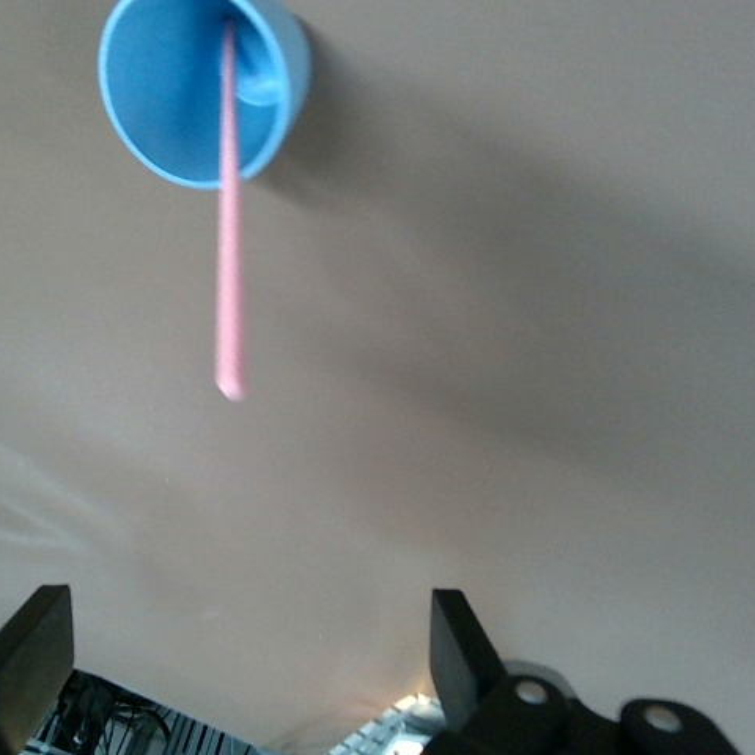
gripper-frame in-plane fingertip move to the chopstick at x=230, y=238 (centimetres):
left by 1.5; up by 10.7
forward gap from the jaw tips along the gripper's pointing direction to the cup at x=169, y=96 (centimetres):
15.7
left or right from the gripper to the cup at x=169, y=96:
left
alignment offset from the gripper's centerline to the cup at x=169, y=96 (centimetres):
left by 5.1; up by 18.2
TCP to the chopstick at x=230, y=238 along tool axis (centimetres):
9.4
